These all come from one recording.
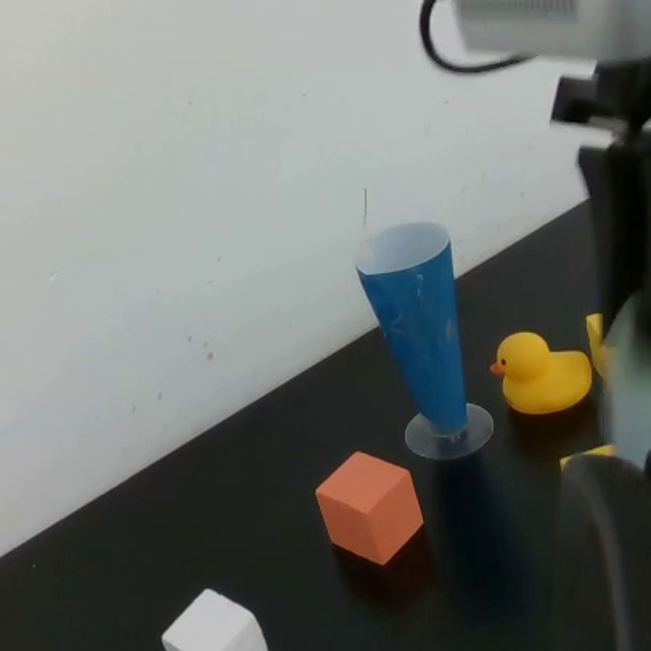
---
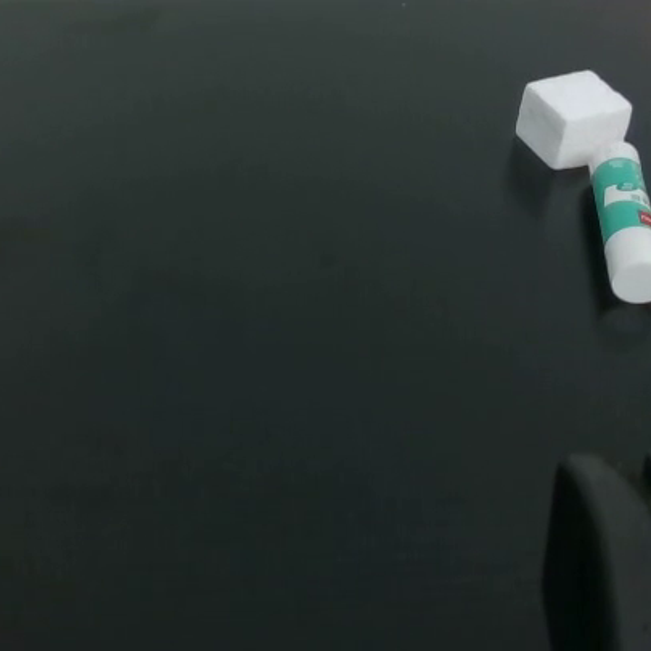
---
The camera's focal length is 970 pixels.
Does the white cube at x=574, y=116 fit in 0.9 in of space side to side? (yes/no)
No
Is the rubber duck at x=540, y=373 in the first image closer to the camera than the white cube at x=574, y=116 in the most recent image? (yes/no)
No
